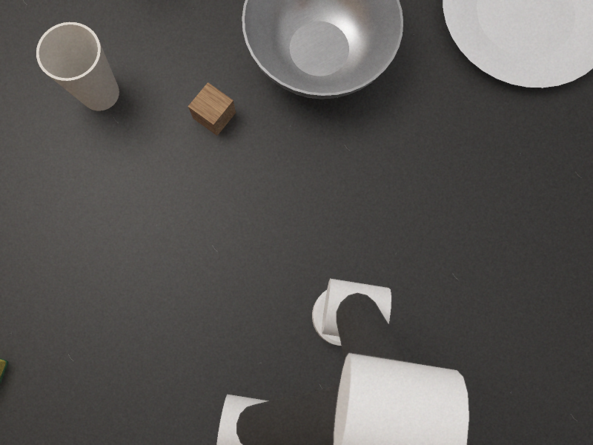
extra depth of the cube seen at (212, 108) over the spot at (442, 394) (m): 0.427
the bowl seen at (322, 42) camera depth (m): 0.764
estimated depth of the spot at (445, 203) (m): 0.728
